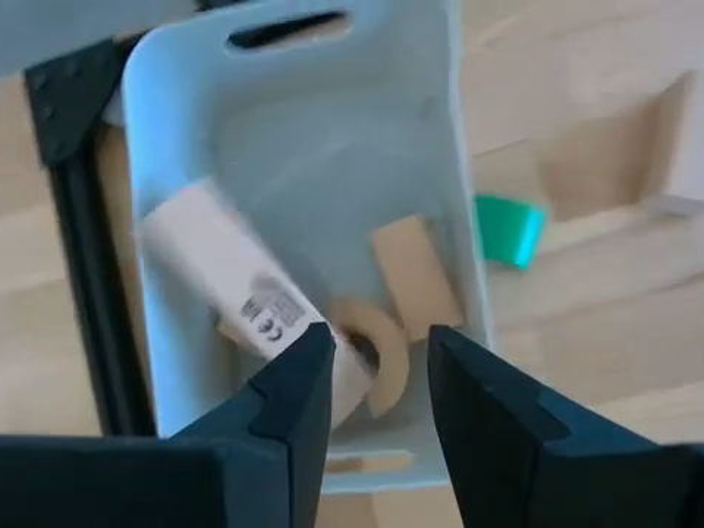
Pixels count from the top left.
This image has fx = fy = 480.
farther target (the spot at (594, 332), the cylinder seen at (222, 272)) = the spot at (594, 332)
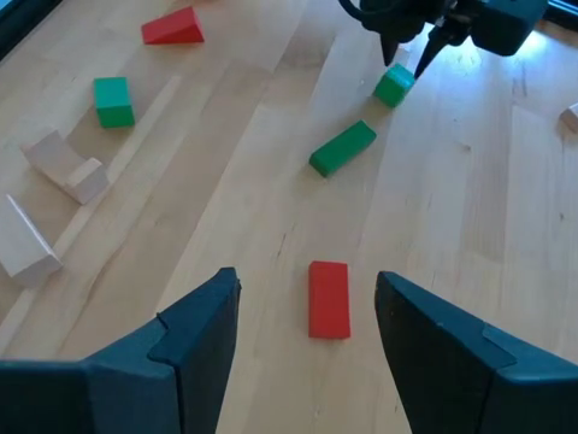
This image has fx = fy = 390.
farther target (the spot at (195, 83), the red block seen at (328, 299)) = the spot at (195, 83)
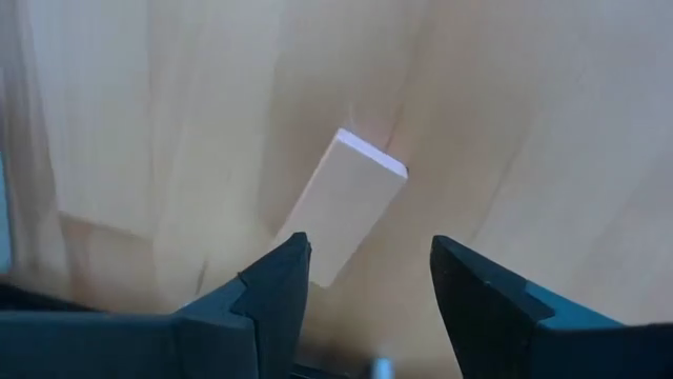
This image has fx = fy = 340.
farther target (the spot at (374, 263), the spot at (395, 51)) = the spot at (374, 263)
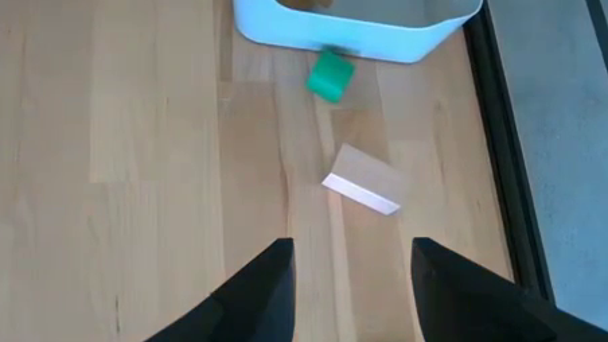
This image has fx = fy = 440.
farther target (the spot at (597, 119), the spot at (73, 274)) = the spot at (597, 119)
